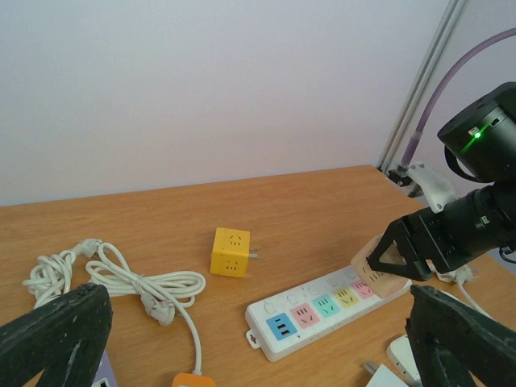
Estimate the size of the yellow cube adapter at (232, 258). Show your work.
Physical span ≈ 7.7 cm
Edge pixels: (230, 276), (236, 230)
Span in pixels = √((236 - 230)² + (276 - 230)²) = 46 px
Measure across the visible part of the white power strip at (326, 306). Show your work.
Physical span ≈ 8.1 cm
Edge pixels: (313, 279), (337, 328)
Span in pixels = √((337 - 313)² + (328 - 279)²) = 55 px
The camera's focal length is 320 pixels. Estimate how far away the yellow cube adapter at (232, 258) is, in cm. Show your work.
Depth = focal length · physical span / span in pixels = 320 · 7.7 / 46 = 53.6 cm
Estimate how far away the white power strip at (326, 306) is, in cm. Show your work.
Depth = focal length · physical span / span in pixels = 320 · 8.1 / 55 = 47.1 cm
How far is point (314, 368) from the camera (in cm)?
43.0
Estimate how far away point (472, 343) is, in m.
0.066
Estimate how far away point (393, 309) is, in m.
0.534
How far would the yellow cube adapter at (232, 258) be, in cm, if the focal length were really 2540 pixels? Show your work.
Depth = focal length · physical span / span in pixels = 2540 · 7.7 / 46 = 425.2 cm
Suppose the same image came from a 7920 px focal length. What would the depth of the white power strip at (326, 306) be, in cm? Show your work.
Depth = focal length · physical span / span in pixels = 7920 · 8.1 / 55 = 1166.4 cm
